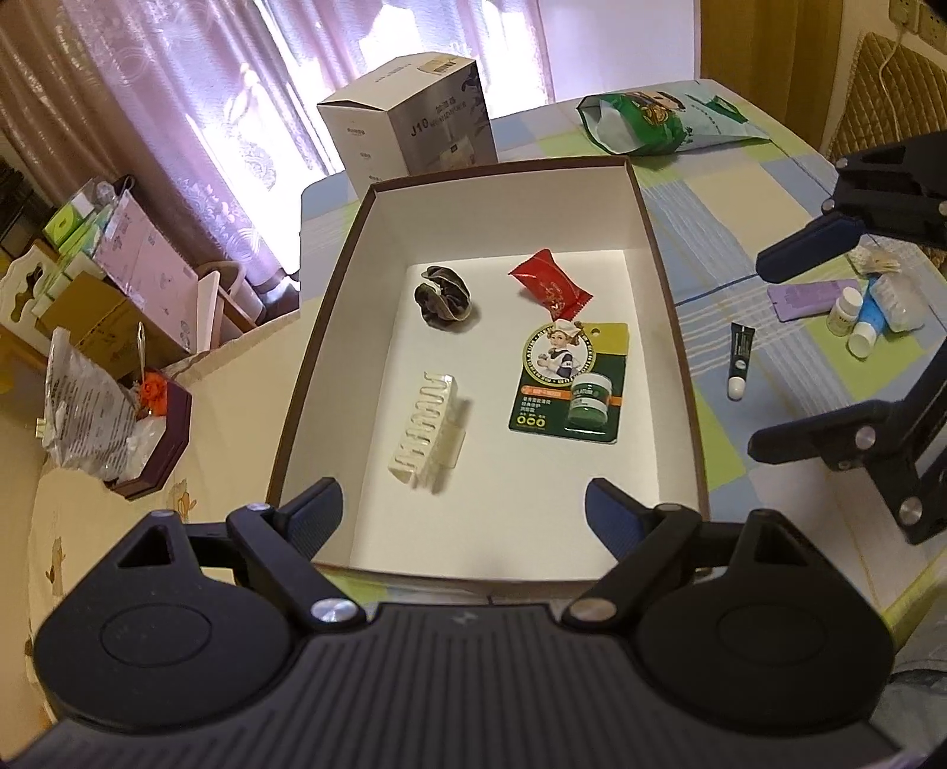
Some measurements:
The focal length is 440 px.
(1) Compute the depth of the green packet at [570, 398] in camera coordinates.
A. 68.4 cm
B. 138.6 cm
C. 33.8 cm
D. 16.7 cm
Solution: C
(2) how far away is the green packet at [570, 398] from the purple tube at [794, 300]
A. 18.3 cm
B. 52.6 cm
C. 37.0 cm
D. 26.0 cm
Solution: D
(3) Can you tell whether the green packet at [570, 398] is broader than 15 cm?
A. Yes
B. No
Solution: B
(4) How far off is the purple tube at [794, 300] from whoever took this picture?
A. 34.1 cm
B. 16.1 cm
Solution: A
